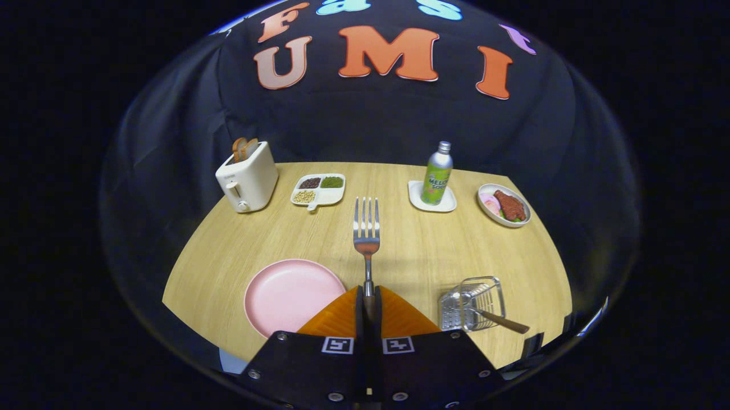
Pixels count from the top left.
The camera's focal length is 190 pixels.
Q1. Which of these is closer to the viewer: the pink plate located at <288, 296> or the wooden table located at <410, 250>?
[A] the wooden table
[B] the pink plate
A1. B

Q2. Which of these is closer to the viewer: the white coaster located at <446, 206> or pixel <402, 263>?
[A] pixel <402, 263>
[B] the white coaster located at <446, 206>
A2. A

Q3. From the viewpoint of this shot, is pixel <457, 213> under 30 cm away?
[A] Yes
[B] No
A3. B

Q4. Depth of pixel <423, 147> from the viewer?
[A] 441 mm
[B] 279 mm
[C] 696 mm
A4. C

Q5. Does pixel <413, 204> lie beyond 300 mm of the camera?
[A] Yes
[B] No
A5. A

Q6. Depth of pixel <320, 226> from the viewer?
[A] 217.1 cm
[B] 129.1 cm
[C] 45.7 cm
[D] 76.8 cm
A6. C

